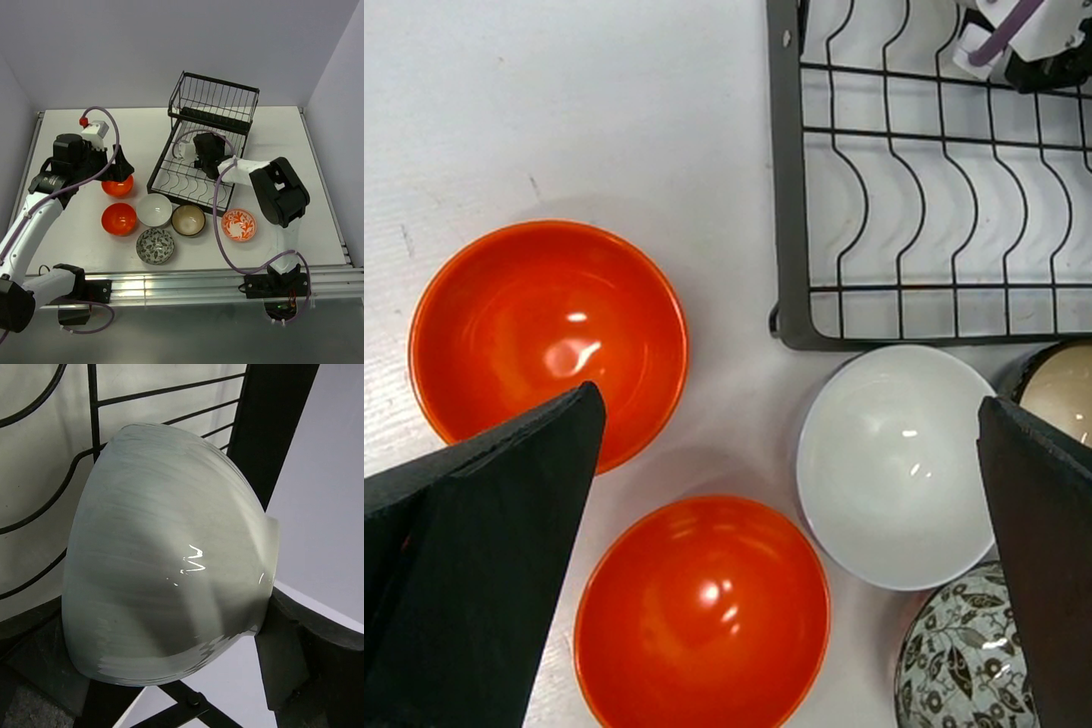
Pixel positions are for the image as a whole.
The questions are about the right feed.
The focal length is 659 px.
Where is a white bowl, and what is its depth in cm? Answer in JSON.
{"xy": [898, 464], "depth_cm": 38.3}
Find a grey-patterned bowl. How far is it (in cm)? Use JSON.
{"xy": [960, 668], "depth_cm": 37.6}
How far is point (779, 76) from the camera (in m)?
0.344
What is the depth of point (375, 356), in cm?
30.4
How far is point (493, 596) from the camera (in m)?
0.101
